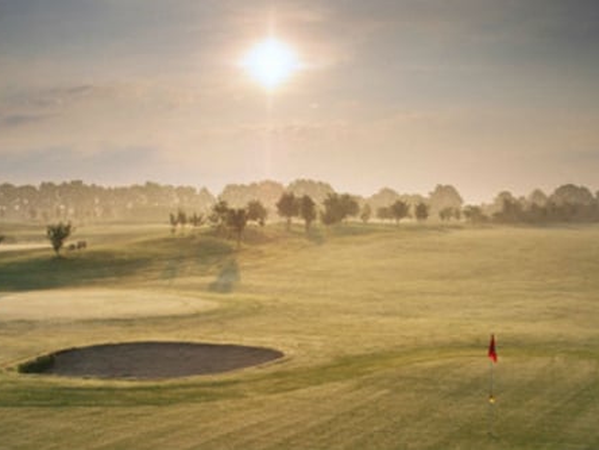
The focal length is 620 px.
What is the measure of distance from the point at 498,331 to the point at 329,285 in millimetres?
24258

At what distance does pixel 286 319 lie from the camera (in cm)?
3401

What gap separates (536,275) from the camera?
2274 inches

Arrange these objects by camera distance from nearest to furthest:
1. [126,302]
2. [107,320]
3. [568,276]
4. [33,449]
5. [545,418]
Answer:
[33,449], [545,418], [107,320], [126,302], [568,276]

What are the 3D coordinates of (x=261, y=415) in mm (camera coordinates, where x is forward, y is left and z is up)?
(16108, 1012, -4938)

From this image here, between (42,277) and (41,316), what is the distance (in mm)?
27001

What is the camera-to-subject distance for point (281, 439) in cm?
1427

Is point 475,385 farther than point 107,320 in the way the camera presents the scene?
No

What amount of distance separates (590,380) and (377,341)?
9.36 metres

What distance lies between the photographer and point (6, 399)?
56.1 feet

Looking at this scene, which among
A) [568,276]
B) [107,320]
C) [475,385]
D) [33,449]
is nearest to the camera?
[33,449]

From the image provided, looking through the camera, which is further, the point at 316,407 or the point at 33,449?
the point at 316,407

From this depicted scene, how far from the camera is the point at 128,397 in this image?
57.5 feet

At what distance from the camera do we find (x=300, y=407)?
662 inches

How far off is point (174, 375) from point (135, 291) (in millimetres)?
26069

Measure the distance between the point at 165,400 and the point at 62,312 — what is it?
20.2m

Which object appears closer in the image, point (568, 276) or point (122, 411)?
point (122, 411)

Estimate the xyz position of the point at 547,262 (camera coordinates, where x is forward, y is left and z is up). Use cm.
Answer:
(6620, -2563, -394)

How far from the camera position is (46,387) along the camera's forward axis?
730 inches

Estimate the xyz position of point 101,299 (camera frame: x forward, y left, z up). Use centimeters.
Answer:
(4117, 1331, -500)

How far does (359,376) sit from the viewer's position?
790 inches

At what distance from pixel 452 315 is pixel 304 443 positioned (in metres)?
24.0

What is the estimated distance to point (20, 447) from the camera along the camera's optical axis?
1339 centimetres
